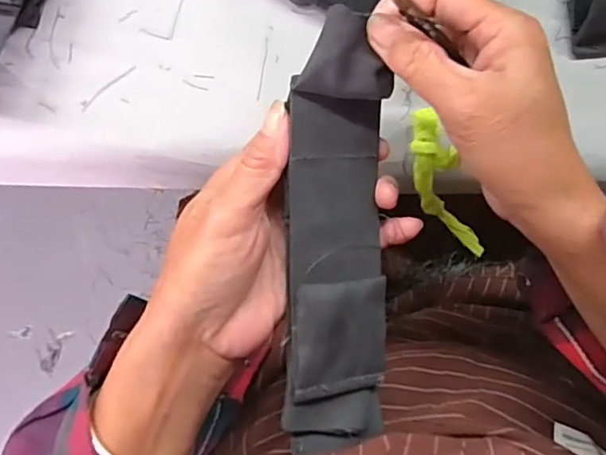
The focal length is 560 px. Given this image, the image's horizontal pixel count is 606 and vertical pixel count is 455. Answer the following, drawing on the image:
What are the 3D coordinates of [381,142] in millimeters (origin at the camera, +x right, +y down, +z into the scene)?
(41, -44, 277)

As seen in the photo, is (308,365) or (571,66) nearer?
(308,365)

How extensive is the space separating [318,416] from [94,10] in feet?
0.91

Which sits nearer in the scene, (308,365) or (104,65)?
(308,365)

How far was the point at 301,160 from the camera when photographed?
26.5 cm

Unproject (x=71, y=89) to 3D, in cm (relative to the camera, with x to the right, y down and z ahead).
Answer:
(-14.2, -8.9, 35.9)

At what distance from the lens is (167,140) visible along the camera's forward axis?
361 millimetres

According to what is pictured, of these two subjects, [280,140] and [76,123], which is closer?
[280,140]

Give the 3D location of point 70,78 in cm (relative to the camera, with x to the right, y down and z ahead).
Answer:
(-14.3, -9.6, 35.9)

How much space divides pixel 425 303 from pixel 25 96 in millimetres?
303

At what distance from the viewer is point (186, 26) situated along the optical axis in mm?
354

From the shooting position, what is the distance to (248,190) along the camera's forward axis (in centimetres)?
26.1

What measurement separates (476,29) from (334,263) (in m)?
0.13

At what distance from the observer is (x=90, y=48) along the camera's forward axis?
0.36 meters

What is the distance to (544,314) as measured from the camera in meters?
0.34

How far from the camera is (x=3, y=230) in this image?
3.792ft

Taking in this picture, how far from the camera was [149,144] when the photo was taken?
1.188 ft

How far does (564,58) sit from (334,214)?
19.8 centimetres

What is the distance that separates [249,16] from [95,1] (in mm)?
99

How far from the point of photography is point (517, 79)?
0.21 meters

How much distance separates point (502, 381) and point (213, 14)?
0.29 metres
